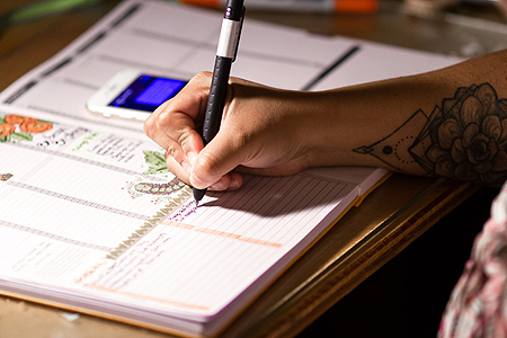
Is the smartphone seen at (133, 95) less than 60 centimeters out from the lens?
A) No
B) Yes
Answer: A)
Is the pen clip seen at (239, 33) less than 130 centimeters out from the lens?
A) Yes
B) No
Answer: A)
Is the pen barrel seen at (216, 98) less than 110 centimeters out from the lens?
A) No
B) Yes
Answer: B)
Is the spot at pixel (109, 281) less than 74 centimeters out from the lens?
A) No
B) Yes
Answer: B)
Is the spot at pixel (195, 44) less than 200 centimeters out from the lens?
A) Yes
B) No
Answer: A)
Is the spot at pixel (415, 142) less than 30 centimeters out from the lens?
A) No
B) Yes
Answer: A)
